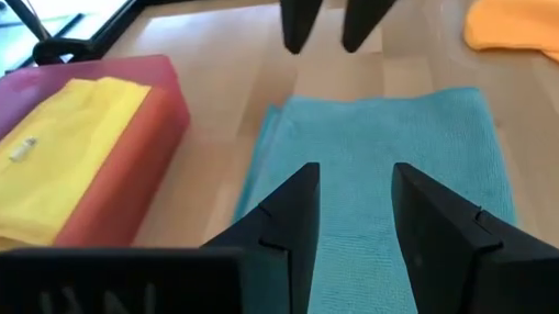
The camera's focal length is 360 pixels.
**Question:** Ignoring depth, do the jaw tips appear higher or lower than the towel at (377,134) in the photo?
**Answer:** lower

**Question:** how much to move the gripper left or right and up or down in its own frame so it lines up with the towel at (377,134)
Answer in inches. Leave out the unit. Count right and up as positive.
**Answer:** (+1.4, -2.5)

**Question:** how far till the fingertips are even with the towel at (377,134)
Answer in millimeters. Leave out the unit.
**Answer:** 193

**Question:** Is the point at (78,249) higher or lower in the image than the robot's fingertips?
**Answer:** lower

